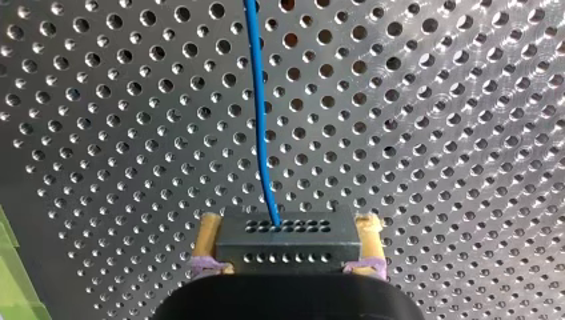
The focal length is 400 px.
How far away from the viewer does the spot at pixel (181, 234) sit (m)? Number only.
0.315
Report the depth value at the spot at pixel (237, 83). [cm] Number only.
24.9
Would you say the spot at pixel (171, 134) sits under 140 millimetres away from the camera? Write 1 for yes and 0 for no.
0
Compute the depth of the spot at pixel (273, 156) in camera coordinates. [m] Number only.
0.280
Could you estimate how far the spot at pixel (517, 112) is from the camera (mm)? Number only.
262
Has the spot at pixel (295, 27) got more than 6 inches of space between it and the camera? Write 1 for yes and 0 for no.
1
